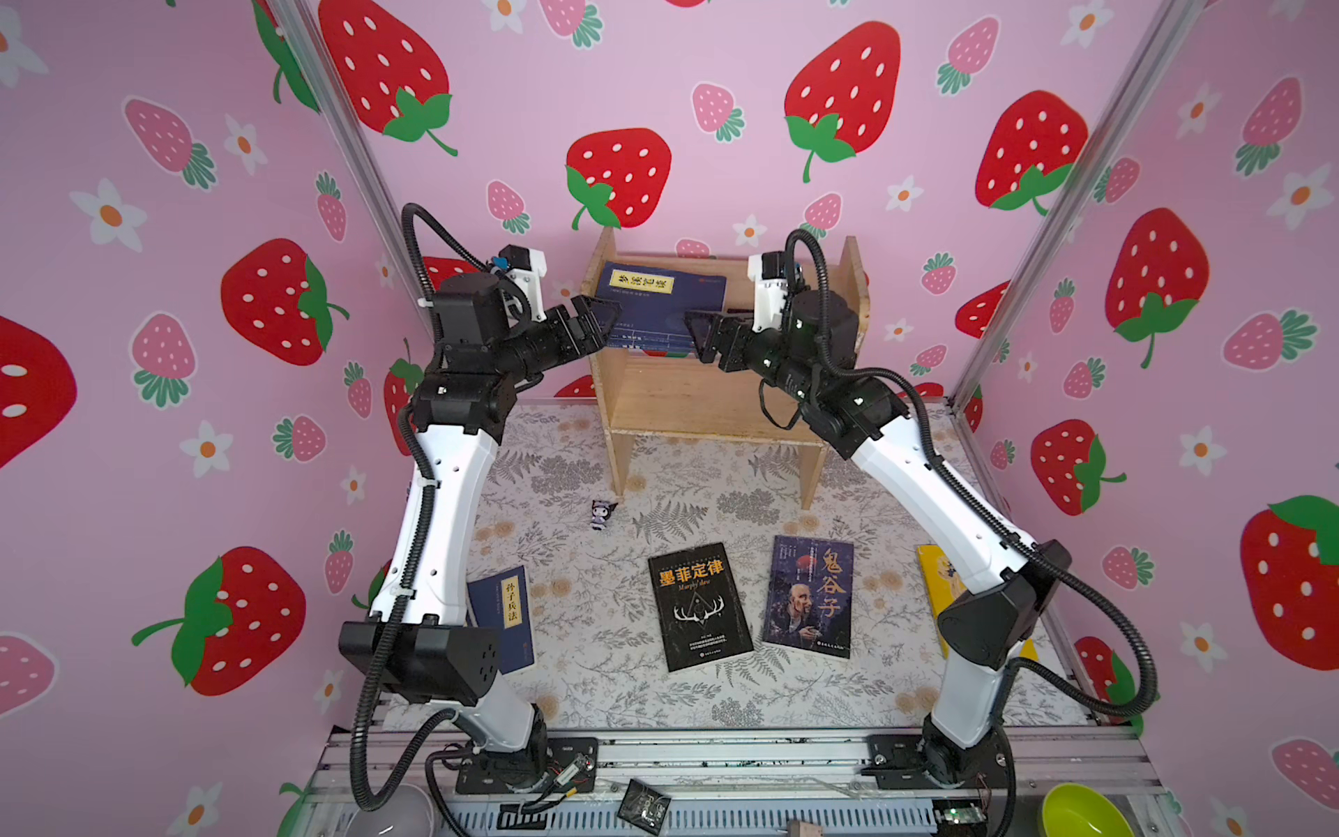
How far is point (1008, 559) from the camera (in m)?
0.47
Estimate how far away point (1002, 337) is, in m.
1.11
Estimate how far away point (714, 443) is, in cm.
115.7
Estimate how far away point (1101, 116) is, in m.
0.81
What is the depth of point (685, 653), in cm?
84.9
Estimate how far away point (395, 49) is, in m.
0.74
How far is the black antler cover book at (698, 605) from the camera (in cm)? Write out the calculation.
Real size ≈ 20.8 cm
Edges: (684, 548), (712, 662)
Size in the image = √((712 - 684)² + (662 - 548)²) = 117 px
Focal length ≈ 510 px
Distance = focal length × real size / size in the image = 510 × 20.8 / 117 = 90.7 cm
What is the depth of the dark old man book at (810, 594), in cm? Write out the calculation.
Real size ≈ 20.8 cm
Edges: (805, 651), (816, 537)
Size in the image = √((816 - 805)² + (651 - 537)²) = 115 px
Distance = focal length × real size / size in the image = 510 × 20.8 / 115 = 92.2 cm
